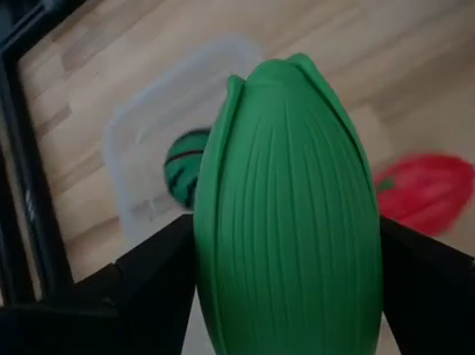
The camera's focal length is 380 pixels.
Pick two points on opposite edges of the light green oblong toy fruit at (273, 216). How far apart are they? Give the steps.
Real size ~ 4.5 cm
Opposite edges: (194, 220), (377, 213)
Size in pixels = sqrt((377 - 194)**2 + (220 - 213)**2) = 183 px
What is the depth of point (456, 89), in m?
0.241
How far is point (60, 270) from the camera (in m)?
0.358
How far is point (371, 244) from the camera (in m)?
0.087
